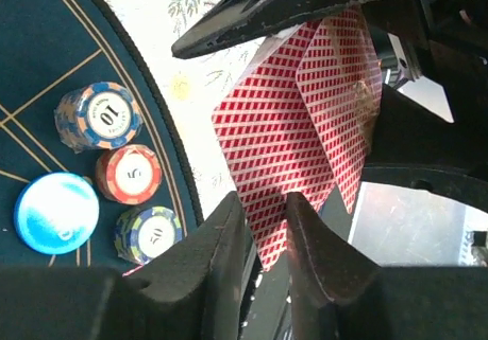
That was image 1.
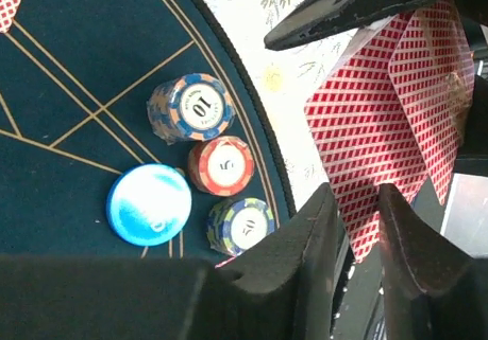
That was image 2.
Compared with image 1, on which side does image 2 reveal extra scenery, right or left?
left
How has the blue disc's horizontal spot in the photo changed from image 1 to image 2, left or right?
right
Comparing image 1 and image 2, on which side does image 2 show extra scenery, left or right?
left
